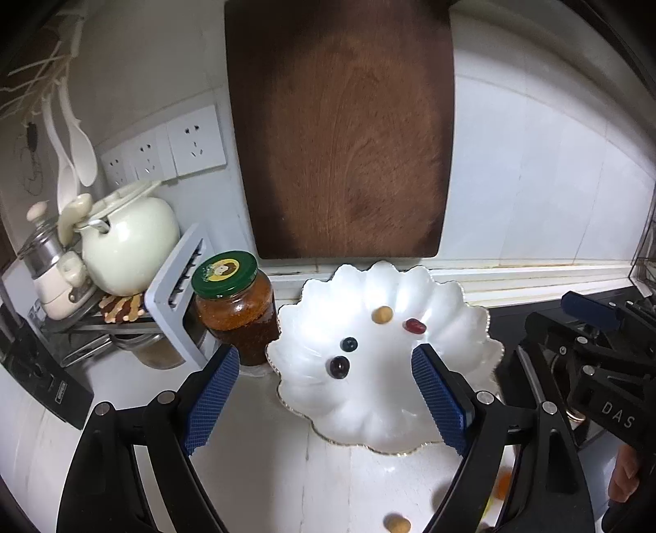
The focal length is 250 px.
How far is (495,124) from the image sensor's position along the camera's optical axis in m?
0.24

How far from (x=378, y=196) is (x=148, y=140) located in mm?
352

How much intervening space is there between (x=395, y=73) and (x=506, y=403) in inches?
16.89

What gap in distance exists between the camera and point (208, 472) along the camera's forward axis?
0.694 ft

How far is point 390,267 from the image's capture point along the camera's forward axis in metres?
0.39

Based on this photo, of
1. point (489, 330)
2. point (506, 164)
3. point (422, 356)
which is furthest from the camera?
point (489, 330)

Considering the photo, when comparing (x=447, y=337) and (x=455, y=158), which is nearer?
(x=455, y=158)

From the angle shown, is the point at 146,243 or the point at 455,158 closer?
the point at 146,243

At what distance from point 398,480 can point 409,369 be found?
0.491 ft

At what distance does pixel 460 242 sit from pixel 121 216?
489 millimetres

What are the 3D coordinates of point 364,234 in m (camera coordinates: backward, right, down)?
(-0.337, 0.053, -0.059)

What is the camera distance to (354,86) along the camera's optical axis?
220mm

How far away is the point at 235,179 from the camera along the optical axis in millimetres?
323

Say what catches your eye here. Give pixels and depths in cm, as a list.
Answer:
- white plate (454, 304): 33.5 cm
- green-lidded jar (235, 306): 26.9 cm
- brown board (345, 130): 25.4 cm
- white table (267, 472): 21.9 cm

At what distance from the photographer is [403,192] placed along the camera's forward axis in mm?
297

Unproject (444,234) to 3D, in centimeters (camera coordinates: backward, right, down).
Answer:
(-36.4, 18.8, -7.0)

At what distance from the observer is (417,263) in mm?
400

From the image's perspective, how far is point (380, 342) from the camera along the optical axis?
34.6 centimetres
